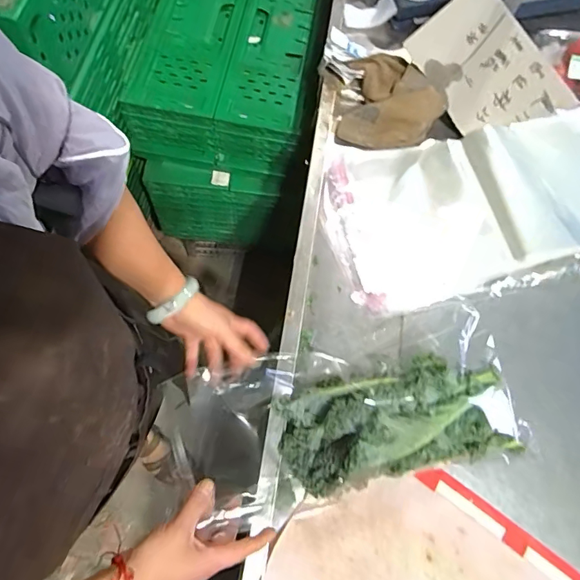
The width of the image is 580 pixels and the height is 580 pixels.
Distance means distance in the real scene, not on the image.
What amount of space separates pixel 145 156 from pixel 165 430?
0.733m

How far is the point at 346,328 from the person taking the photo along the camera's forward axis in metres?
0.658

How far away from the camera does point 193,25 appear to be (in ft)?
3.125

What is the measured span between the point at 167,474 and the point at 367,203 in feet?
3.063

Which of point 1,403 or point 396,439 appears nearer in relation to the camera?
point 1,403

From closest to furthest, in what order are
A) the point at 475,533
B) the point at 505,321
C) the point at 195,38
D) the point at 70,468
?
the point at 70,468 → the point at 475,533 → the point at 505,321 → the point at 195,38

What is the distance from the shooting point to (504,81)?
76.9cm

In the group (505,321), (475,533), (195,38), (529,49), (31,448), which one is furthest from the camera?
(195,38)

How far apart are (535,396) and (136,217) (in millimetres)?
597

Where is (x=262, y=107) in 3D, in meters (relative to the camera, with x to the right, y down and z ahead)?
(-0.058, -0.379, 0.892)

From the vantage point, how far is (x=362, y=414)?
0.556 metres

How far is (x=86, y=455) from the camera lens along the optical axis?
341 millimetres

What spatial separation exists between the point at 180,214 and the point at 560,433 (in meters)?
0.866

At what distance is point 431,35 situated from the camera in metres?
0.727

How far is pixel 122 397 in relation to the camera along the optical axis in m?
0.378

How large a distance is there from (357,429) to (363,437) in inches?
0.84

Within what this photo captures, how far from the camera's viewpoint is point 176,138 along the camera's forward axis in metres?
0.922

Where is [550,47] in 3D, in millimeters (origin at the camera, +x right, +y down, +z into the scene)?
(473, -447, 807)

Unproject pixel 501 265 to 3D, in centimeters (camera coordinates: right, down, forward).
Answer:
(32.8, -4.1, 71.2)

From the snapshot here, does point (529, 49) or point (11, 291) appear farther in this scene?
point (529, 49)

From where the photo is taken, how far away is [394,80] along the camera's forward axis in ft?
2.454

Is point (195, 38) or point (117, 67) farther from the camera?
point (195, 38)

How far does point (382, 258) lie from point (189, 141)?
50.7cm
